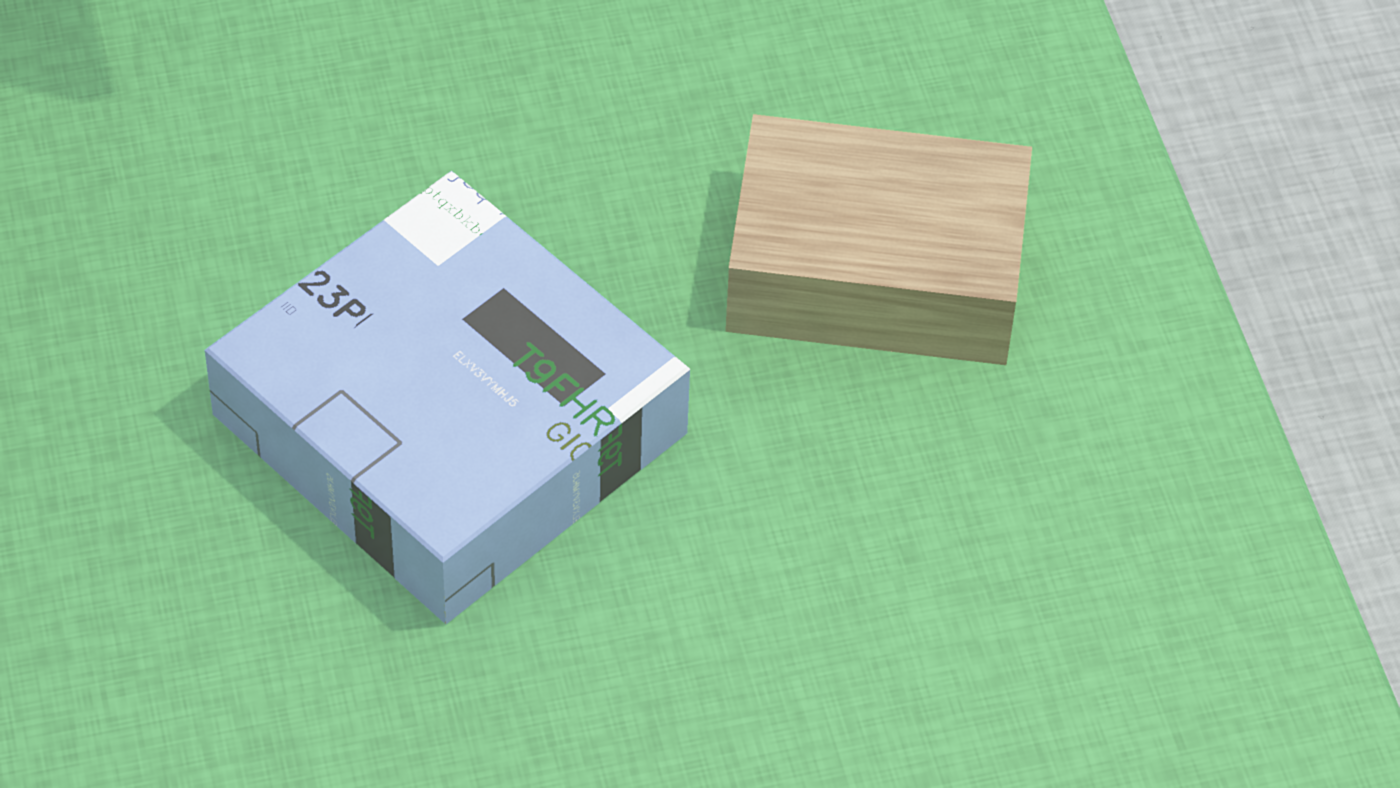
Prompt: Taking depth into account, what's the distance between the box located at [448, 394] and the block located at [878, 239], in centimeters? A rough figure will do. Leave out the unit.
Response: 12

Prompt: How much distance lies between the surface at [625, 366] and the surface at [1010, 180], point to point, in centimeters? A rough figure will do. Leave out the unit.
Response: 12

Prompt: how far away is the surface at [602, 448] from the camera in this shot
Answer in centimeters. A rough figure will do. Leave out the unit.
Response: 94

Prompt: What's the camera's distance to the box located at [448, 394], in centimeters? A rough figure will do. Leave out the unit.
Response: 94

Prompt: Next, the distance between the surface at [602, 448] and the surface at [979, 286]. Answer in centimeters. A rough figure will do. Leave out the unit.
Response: 11

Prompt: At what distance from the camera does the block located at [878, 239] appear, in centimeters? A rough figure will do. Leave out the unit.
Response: 98

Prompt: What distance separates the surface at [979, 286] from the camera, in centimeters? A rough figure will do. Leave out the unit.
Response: 97

